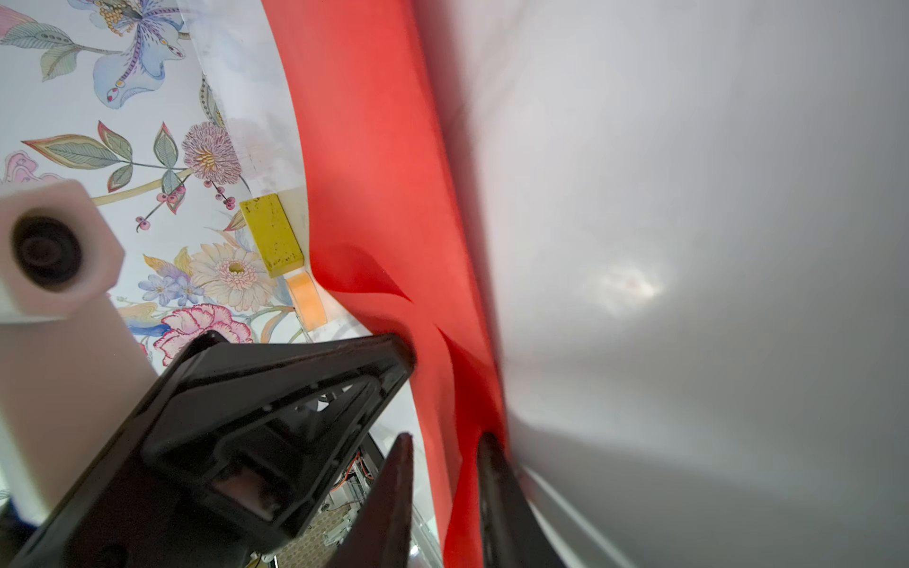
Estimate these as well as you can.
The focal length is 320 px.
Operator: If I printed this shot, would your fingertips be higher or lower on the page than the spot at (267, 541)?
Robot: Higher
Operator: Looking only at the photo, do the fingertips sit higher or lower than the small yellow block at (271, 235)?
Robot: Lower
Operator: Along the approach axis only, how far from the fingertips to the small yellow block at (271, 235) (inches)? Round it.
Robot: About 7 in
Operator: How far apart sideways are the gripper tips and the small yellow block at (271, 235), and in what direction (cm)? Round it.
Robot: 14 cm left
